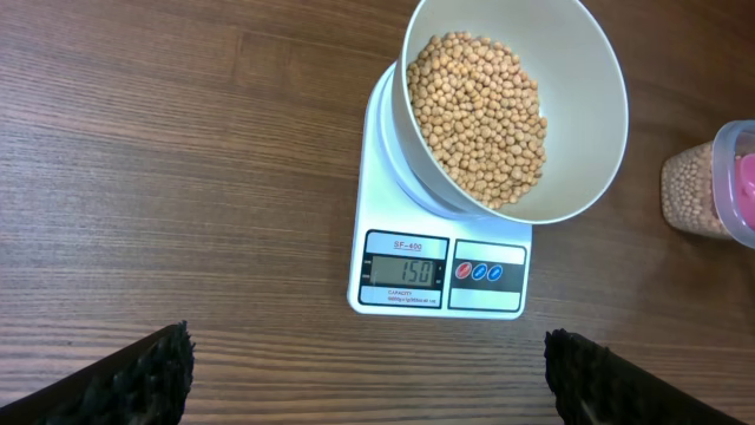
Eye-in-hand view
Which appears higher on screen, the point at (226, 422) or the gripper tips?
the gripper tips

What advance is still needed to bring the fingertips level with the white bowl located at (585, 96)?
22.2 centimeters

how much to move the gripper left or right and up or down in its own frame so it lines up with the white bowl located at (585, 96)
15.3 centimeters to the right; 2.6 centimeters up

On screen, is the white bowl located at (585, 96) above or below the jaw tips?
above

